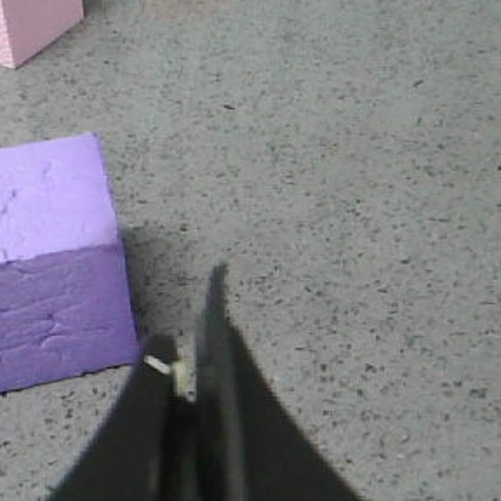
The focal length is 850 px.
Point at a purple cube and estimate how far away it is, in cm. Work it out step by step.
Position in the image: (30, 279)
Edge pixels: (9, 149), (46, 381)
Size in the image = √((46 - 9)² + (381 - 149)²) = 235 px
Actual size ≈ 8.0 cm
Distance = focal length · actual size / size in the image = 850 · 8.0 / 235 = 28.9 cm
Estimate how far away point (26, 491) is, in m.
0.263
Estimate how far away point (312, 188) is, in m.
0.365
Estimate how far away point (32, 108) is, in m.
0.429
